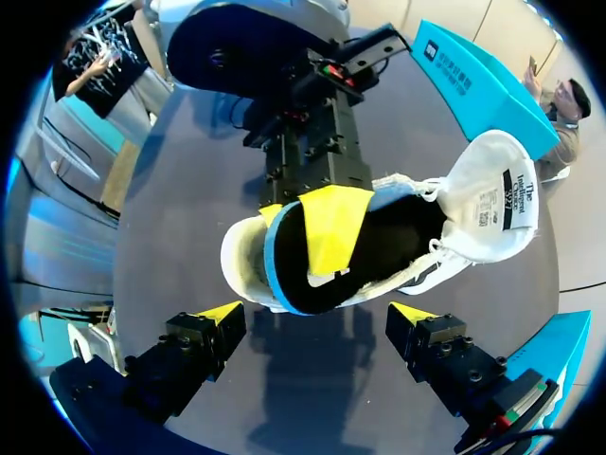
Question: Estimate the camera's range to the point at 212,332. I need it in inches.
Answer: 2.6

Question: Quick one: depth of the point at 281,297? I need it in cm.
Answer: 8.0

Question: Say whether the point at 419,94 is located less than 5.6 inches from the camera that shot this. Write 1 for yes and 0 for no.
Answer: 0

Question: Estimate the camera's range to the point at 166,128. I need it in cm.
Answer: 26.8

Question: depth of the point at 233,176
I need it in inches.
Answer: 9.3

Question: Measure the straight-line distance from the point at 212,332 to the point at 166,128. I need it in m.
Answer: 0.407

